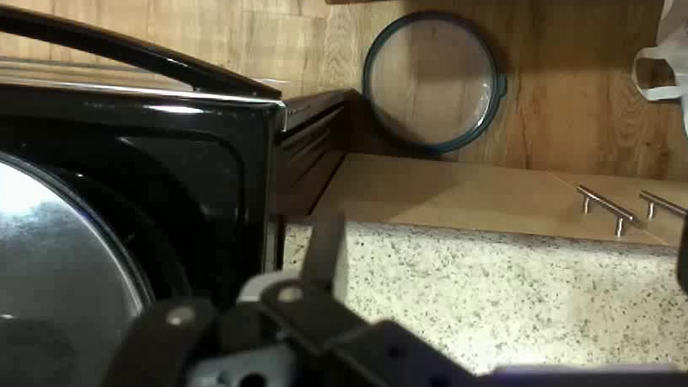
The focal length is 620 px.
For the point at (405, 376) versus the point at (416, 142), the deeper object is the point at (416, 142).
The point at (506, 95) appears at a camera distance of 1.32 m.
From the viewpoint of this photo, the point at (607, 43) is 1.28 m away.
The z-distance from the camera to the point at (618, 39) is 1.27 m.
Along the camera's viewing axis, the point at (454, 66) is 1.31 m out.
